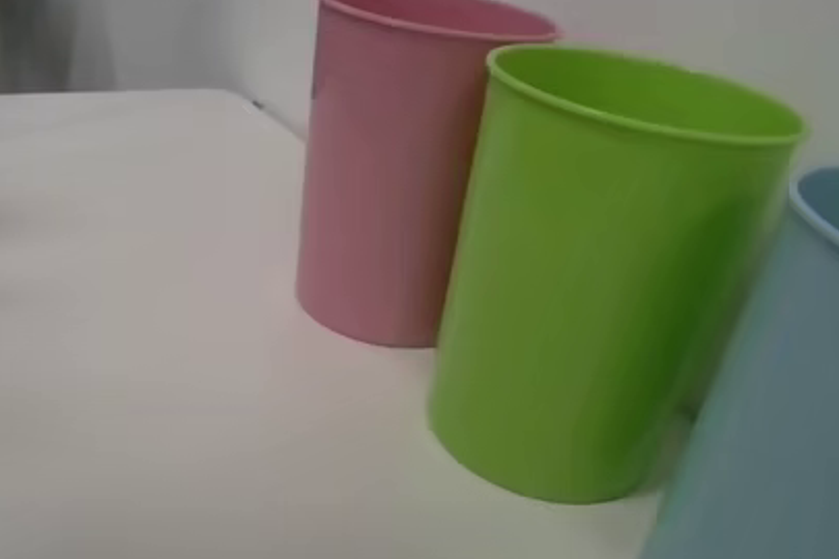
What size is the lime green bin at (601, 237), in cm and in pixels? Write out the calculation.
True size: about 26.6 cm
Edges: (572, 501), (652, 61)
Size in the image = sqrt((652 - 572)^2 + (501 - 61)^2) = 447 px
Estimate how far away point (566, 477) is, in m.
0.463
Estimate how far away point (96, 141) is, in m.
0.862
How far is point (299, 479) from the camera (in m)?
0.464
